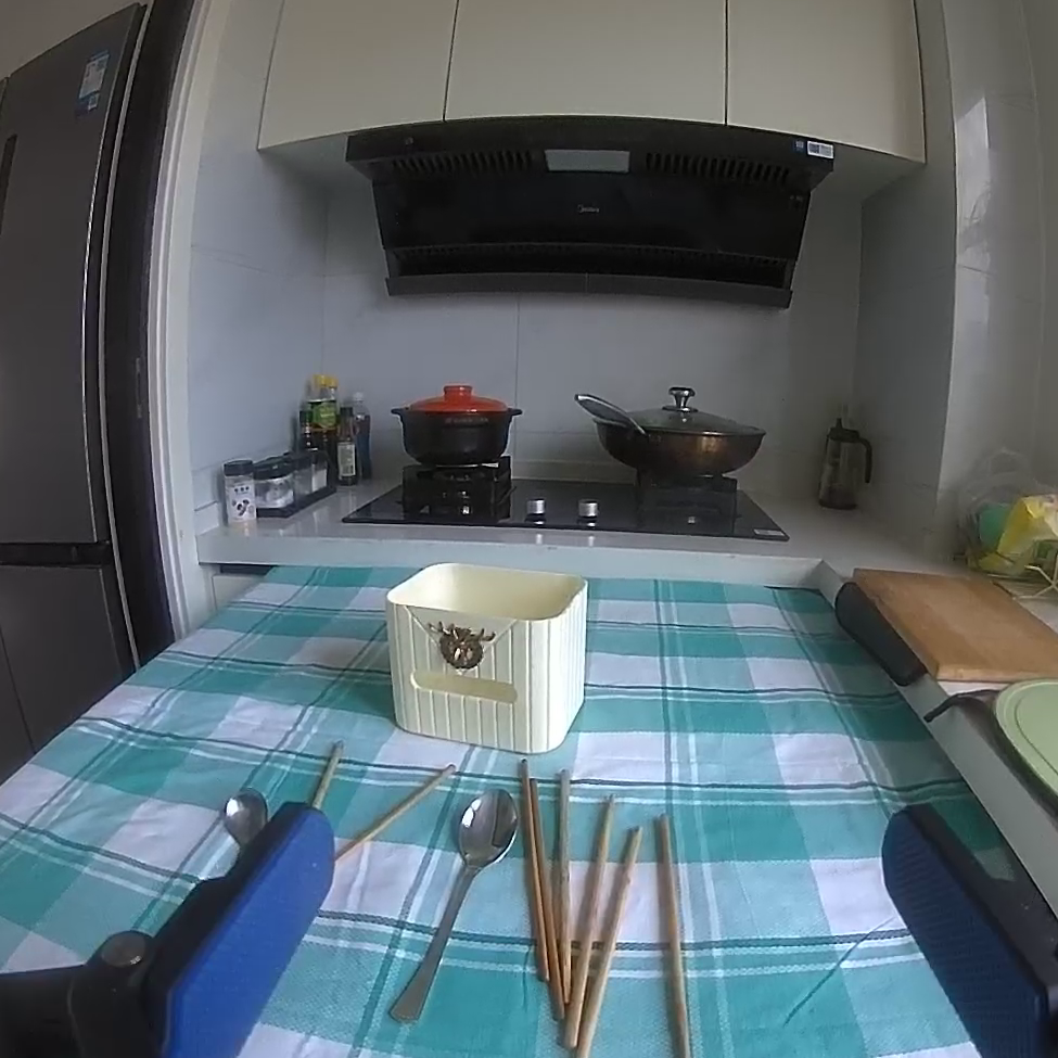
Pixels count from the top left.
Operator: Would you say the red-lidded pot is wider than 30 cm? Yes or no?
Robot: no
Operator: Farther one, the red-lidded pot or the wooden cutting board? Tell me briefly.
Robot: The red-lidded pot.
